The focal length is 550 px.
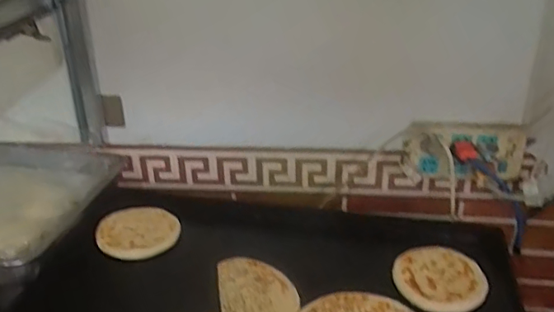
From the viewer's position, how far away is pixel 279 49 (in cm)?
105.4

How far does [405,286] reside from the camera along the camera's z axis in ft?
2.520

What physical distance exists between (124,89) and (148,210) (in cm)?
26.8

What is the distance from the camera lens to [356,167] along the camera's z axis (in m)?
1.024

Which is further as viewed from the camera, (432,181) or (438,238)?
(432,181)

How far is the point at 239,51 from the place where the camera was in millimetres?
1075

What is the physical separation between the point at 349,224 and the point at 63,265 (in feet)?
1.672

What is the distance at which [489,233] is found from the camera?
90.1cm

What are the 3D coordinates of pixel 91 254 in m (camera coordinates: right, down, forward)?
(-0.329, 0.175, 0.978)

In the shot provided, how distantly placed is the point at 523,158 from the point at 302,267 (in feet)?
1.395

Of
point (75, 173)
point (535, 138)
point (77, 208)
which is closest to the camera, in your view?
point (77, 208)

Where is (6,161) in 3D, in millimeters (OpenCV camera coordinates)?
(-529, 10, 1075)

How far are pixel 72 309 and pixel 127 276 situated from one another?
11.1cm

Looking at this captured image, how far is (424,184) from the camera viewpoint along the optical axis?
1010 mm

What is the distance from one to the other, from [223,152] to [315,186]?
18.8 centimetres

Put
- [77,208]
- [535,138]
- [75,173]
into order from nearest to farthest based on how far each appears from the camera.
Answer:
[77,208] < [535,138] < [75,173]

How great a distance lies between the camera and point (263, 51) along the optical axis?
3.498 ft

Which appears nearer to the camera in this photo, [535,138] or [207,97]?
[535,138]

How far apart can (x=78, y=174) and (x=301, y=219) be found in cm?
44.0

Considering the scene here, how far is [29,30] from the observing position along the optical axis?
767 millimetres

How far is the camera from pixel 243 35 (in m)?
1.047

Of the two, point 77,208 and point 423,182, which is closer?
point 77,208

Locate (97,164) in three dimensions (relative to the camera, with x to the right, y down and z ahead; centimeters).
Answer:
(-33.7, 1.6, 103.5)
